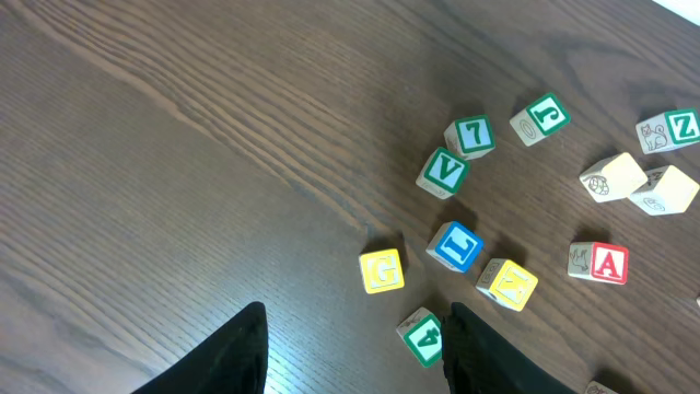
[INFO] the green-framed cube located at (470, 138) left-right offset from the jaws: 4 inches right
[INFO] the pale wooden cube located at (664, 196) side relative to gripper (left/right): right
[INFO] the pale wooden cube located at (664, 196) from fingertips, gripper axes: 10 inches right; 2 inches down; 8 inches forward
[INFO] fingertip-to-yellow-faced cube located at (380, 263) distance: 7 inches
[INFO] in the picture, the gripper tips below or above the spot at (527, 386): above
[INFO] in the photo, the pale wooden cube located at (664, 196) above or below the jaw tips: above
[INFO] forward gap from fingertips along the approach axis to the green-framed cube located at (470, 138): 8 inches
